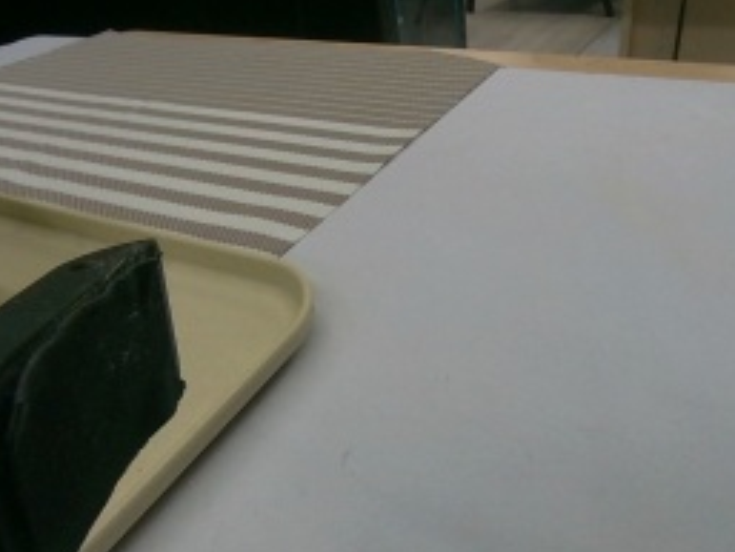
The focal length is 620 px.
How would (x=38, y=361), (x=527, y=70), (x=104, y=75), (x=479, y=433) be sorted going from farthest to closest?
1. (x=104, y=75)
2. (x=527, y=70)
3. (x=479, y=433)
4. (x=38, y=361)

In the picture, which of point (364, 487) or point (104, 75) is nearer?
point (364, 487)

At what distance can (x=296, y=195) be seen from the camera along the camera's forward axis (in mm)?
318

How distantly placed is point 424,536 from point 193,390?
0.307ft

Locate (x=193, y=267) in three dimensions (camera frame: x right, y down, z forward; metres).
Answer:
(-0.071, -0.004, 0.267)

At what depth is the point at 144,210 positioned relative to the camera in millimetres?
329

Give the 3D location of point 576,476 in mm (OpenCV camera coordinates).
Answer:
(56, 54, 162)

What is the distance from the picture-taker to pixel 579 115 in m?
0.36

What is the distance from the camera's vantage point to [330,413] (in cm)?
19.6

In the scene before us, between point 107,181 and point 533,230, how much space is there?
0.24 meters

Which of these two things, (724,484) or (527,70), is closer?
(724,484)

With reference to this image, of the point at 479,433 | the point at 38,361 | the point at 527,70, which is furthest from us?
the point at 527,70

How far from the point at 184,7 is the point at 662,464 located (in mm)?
1290

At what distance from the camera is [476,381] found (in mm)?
197

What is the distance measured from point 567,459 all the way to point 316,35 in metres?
1.49

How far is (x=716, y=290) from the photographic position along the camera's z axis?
8.37 inches

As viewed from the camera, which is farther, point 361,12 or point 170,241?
point 361,12

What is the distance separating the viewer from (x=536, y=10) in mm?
3245

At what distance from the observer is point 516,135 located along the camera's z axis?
0.34 m

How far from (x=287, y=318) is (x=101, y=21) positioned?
3.497 ft

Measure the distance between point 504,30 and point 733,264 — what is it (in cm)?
307.3

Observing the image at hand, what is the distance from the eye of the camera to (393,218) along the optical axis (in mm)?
286

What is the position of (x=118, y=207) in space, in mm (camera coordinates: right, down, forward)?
(-126, -35, 335)
